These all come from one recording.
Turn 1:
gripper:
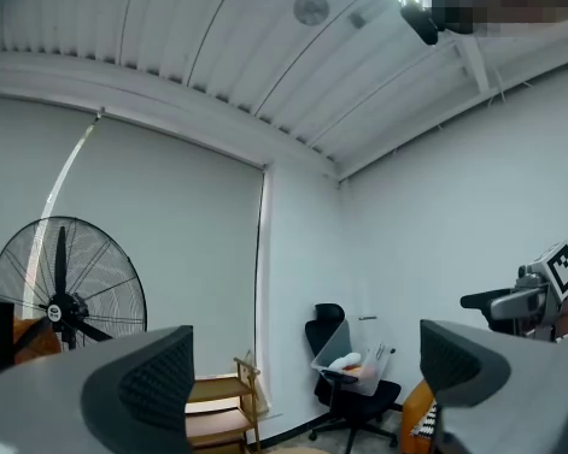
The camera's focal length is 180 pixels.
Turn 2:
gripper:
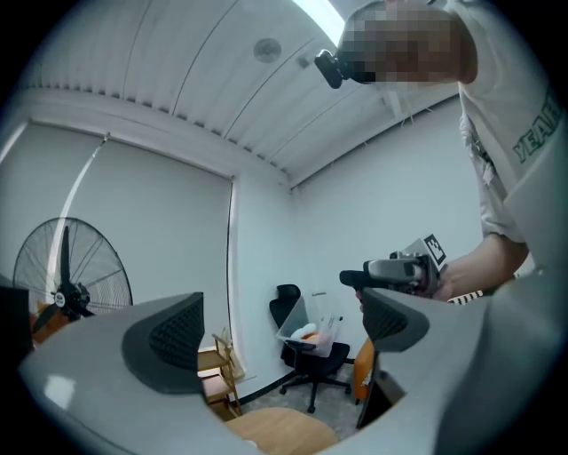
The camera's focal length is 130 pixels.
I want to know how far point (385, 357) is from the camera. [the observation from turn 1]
~1.04 m

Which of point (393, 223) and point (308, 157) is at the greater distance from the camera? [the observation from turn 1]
Point (308, 157)

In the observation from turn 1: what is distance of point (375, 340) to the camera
~1.48 m

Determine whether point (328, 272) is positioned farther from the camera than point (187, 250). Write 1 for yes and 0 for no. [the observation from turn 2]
1

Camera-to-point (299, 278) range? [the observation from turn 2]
~1.72 m

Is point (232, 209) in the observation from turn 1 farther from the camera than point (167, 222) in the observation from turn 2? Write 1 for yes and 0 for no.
1

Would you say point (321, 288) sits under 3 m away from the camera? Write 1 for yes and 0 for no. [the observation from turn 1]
1

